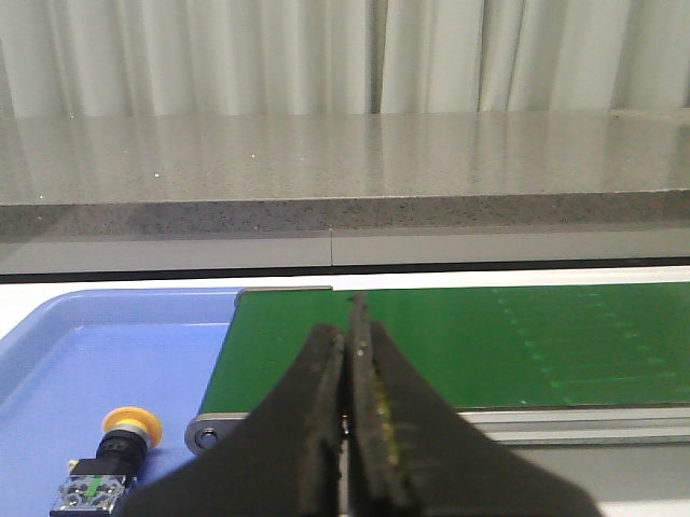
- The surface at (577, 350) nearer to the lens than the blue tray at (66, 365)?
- Yes.
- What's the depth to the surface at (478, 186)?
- 62.3 centimeters.
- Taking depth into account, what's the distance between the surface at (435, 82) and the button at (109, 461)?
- 99.1 centimeters.
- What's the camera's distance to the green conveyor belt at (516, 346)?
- 35.8 centimeters.
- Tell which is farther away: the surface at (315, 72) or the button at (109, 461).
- The surface at (315, 72).
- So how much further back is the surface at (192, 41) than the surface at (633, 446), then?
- 74.7 centimeters.
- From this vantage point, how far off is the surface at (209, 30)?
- 107.6 centimeters.
